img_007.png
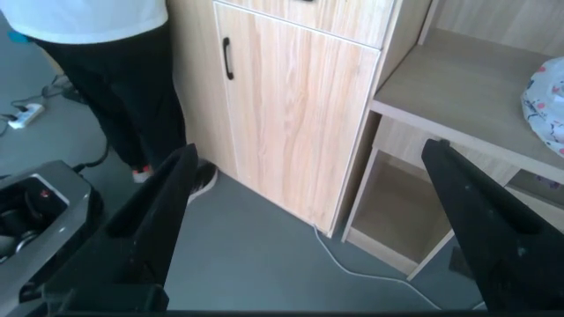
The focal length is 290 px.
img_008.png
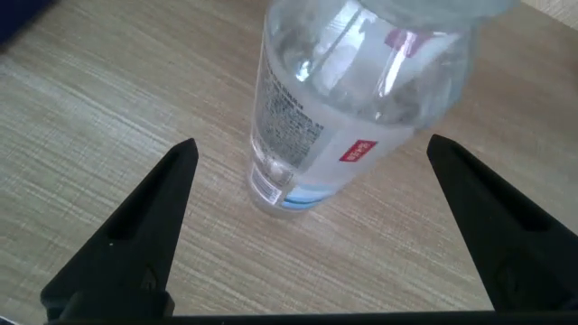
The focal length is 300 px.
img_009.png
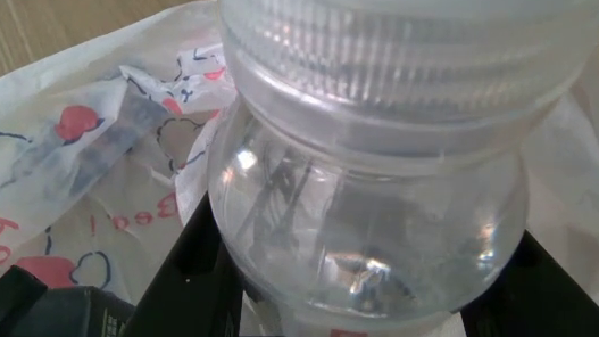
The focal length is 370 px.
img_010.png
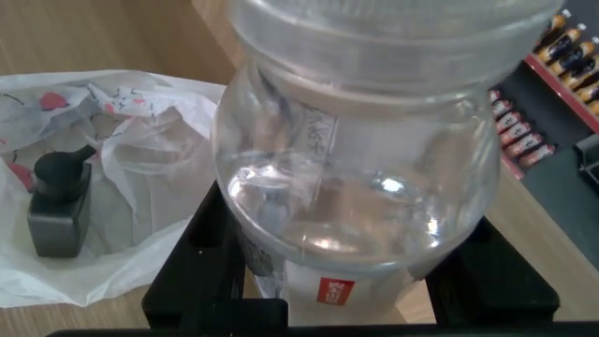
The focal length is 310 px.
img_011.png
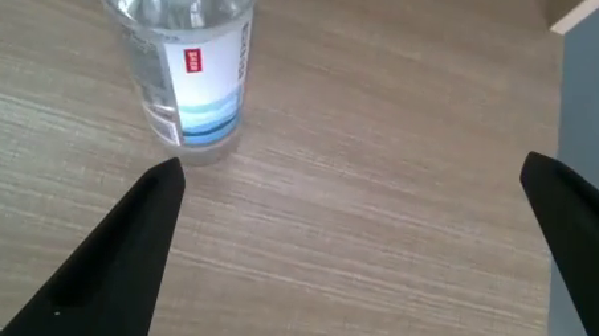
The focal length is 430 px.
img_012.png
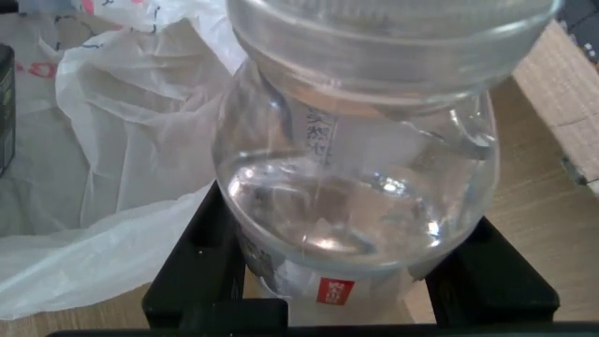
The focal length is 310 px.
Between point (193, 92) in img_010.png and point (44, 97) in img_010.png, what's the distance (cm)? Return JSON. {"estimate_cm": 17.3}
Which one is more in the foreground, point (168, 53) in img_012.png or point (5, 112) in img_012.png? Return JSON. {"estimate": "point (5, 112) in img_012.png"}
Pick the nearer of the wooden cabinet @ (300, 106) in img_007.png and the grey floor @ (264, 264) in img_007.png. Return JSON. {"estimate": "wooden cabinet"}
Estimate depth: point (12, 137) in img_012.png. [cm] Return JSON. {"estimate_cm": 19.0}
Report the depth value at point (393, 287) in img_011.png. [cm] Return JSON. {"estimate_cm": 33.3}
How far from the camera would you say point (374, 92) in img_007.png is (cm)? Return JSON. {"estimate_cm": 58.5}
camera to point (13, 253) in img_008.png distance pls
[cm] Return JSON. {"estimate_cm": 20.5}
